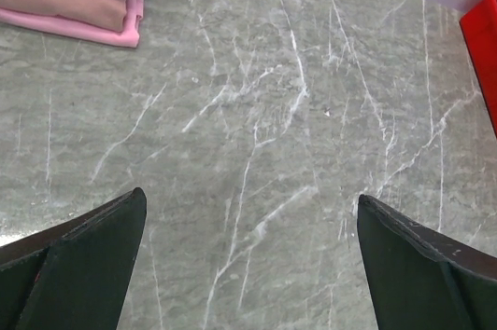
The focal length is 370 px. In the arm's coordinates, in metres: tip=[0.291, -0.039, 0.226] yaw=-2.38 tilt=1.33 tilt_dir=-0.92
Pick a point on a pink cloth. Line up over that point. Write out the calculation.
Pink cloth: pixel (55, 25)
Going straight down, the gripper lands at: (154, 265)
Error right in the image ≈ -0.126 m
Error up in the image ≈ 0.207 m
Image right, in the arm's axes = (cos(yaw), sin(yaw)) = (cos(-2.38), sin(-2.38)) = (-0.724, -0.690)
Image up, in the arm's axes = (-sin(yaw), cos(yaw)) = (0.690, -0.724)
Move = error right * image right + error up * image up = -0.126 * (-0.724, -0.690) + 0.207 * (0.690, -0.724) = (0.234, -0.063) m
New position = tip + move = (0.291, -0.039) + (0.234, -0.063) = (0.525, -0.102) m
Distance to move = sqrt(0.234^2 + (-0.063)^2) = 0.242 m
Lined up before moving (within 0.02 m)? 0.242 >= 0.02, so no
